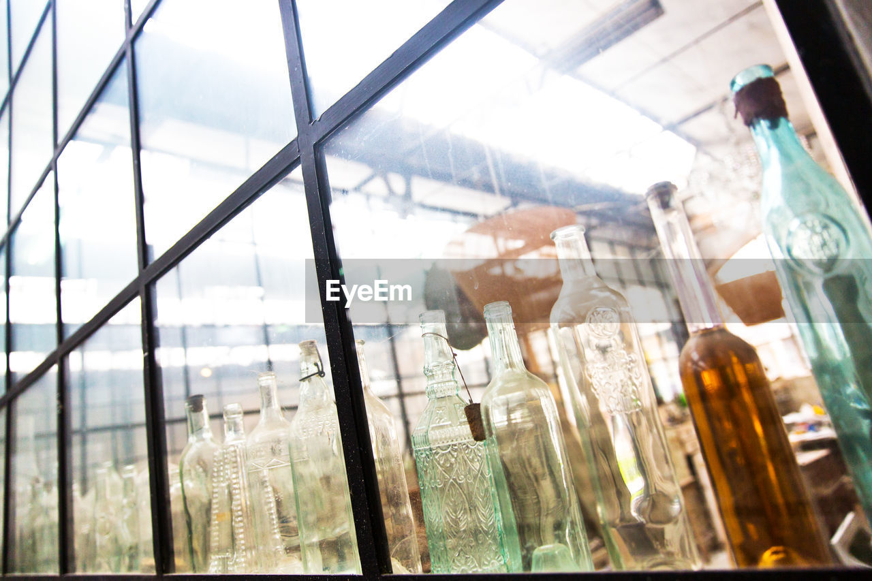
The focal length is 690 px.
the patterned glass bottle seen at (616,417) tip-to-tip length (metres) = 0.30
the tall slim bottle seen at (736,415) aperture needed (metres) = 0.06
nearer to lens (the patterned glass bottle seen at (616,417) / the tall slim bottle seen at (736,415)) = tall slim bottle
length (the tall slim bottle seen at (736,415)) (metres) = 0.29
3D distance between the patterned glass bottle seen at (616,417) and the tall slim bottle seen at (736,415) (metres) = 0.10
